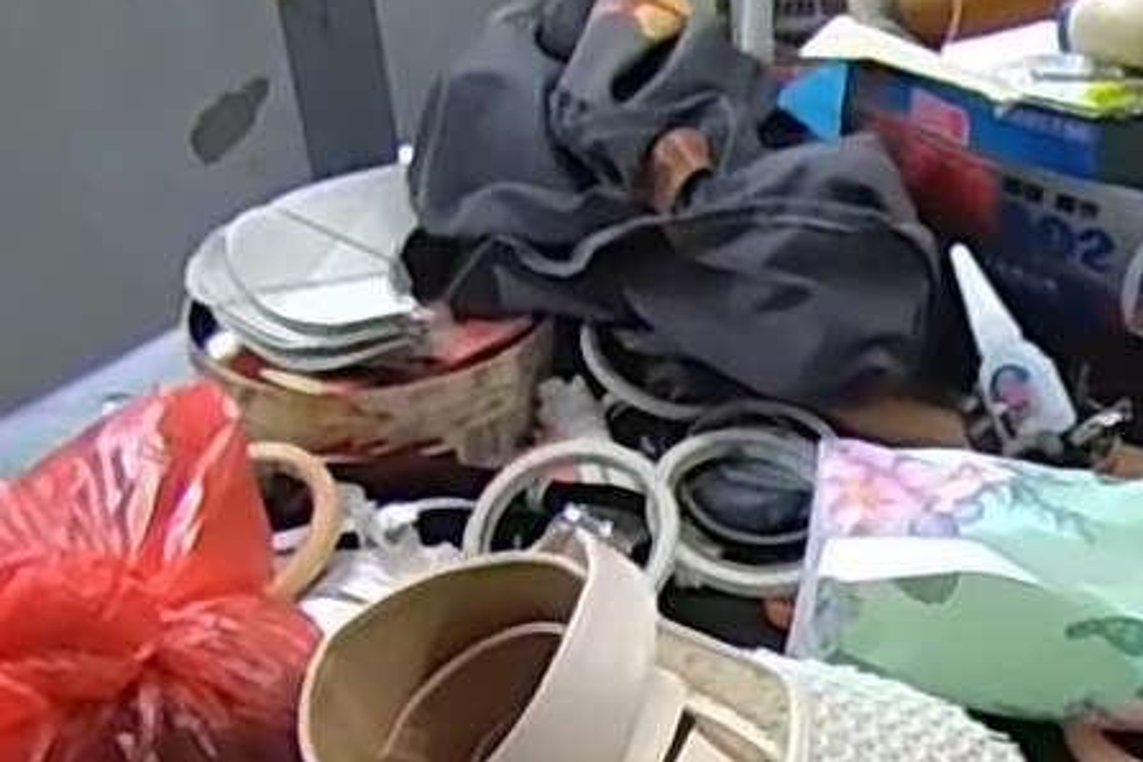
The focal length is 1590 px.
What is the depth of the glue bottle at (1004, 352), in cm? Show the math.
Opposite edges: (949, 248), (1048, 445)
True size ≈ 9.0 cm
Size in pixels = √((1048 - 949)² + (445 - 248)²) = 220 px
Distance from the camera = focal length · true size / size in pixels = 1590 · 9.0 / 220 = 65.0 cm
